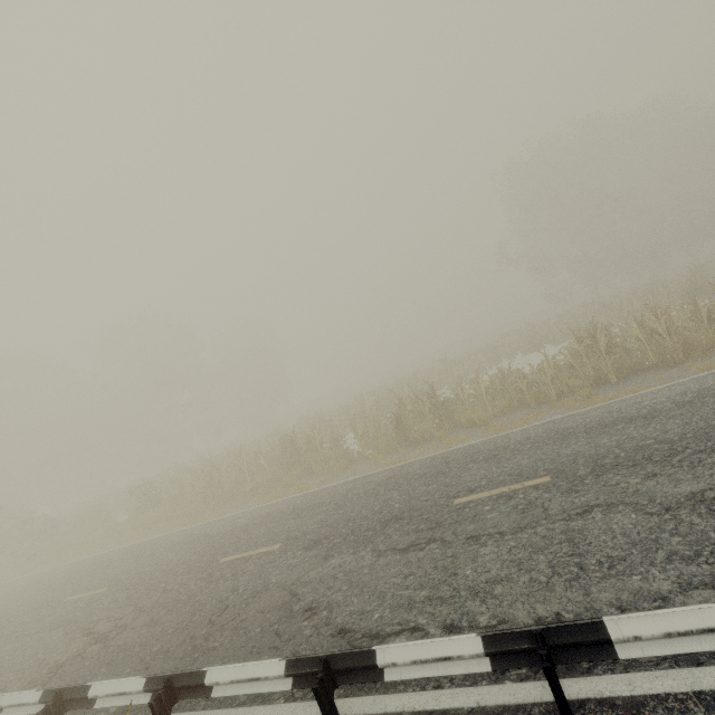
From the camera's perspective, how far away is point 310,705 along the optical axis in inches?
154

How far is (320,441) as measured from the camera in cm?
1502

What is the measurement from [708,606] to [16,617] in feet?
52.7

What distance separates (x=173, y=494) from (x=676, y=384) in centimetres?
2027

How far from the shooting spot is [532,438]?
28.1 feet

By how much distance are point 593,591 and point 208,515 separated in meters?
14.4

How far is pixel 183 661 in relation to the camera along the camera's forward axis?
5457 mm

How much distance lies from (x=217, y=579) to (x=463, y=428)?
28.2 feet

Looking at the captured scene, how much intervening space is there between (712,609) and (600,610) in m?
1.34

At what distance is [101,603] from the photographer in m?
8.95

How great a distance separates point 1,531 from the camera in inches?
880

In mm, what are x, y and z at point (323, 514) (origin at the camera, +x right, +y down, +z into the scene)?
(-854, 3934, 8961)

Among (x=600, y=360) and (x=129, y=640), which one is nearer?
(x=129, y=640)

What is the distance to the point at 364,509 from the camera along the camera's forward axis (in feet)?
26.9

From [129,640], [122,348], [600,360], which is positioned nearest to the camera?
[129,640]

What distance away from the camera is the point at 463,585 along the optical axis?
15.3ft

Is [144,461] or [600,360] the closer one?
[600,360]

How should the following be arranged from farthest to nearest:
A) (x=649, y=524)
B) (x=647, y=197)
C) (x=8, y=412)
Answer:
(x=647, y=197)
(x=8, y=412)
(x=649, y=524)

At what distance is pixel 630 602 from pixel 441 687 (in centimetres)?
206

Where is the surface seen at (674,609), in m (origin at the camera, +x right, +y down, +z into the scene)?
(2.25, 1.79, 2.54)

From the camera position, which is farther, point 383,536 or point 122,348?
point 122,348

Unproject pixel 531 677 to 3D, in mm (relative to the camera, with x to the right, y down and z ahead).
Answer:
(1594, 2938, 3281)
